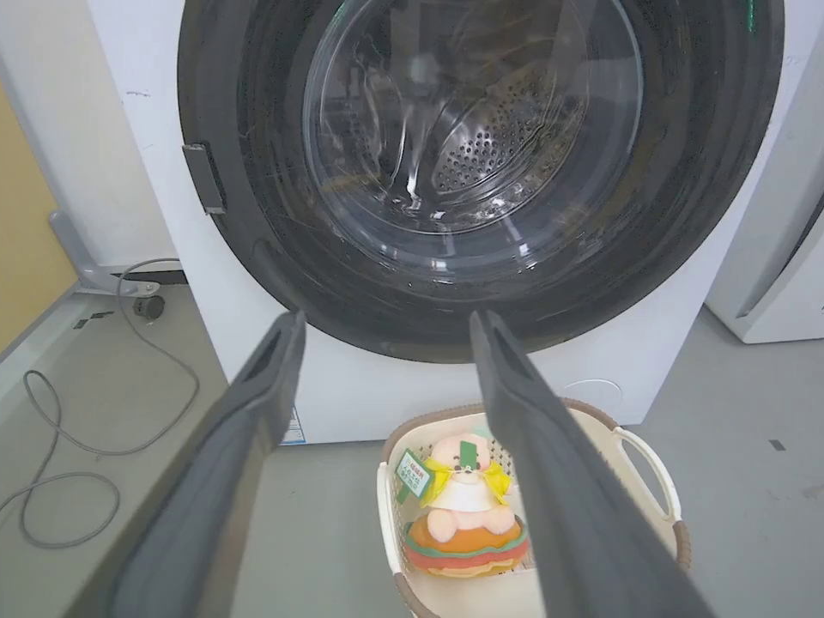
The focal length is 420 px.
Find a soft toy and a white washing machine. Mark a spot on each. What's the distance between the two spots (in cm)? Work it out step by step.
Soft toy: at (466, 539), depth ≈ 47.7 cm
White washing machine: at (458, 155), depth ≈ 43.4 cm
Difference across the image ≈ 42.5 cm
Depth difference = 47.7 − 43.4 = 4.3 cm
Straight-line distance = √(difference across the image² + depth difference²) = √(42.5² + 4.3²) = 42.7 cm
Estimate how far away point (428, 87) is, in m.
0.390
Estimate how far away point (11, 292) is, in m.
0.823
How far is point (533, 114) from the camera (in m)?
0.407
